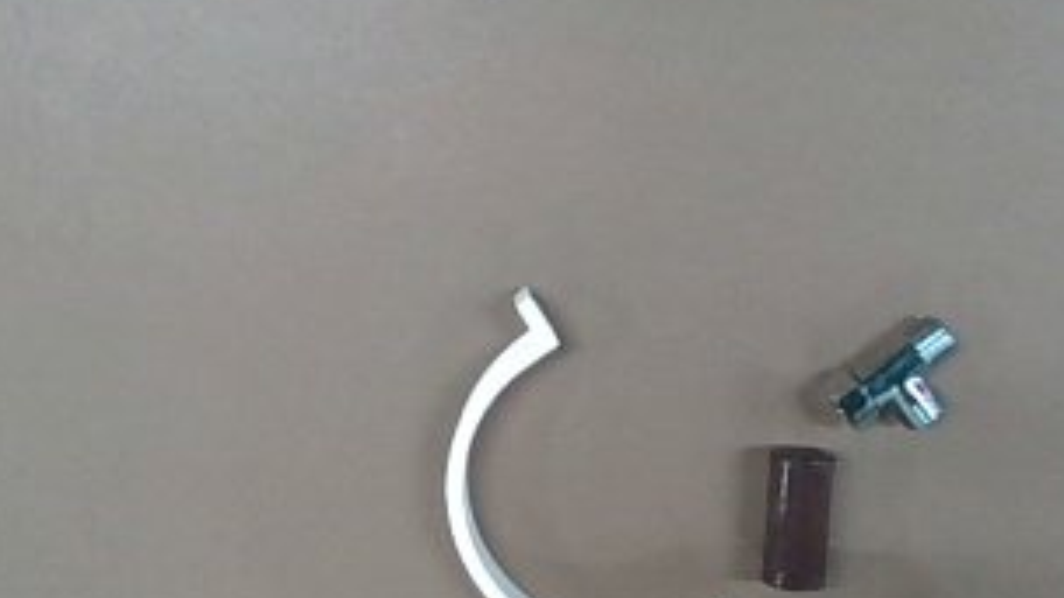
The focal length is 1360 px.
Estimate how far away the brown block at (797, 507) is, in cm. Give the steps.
Actual size ~ 6.3 cm
Endpoints: (792, 590), (802, 450)
Apparent size = sqrt((802 - 792)**2 + (590 - 450)**2) = 140 px
Distance = focal length * actual size / apparent size = 1360 * 6.3 / 140 = 61.2 cm
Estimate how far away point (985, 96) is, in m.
0.597
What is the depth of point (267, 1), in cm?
60.9
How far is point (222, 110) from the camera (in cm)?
61.6
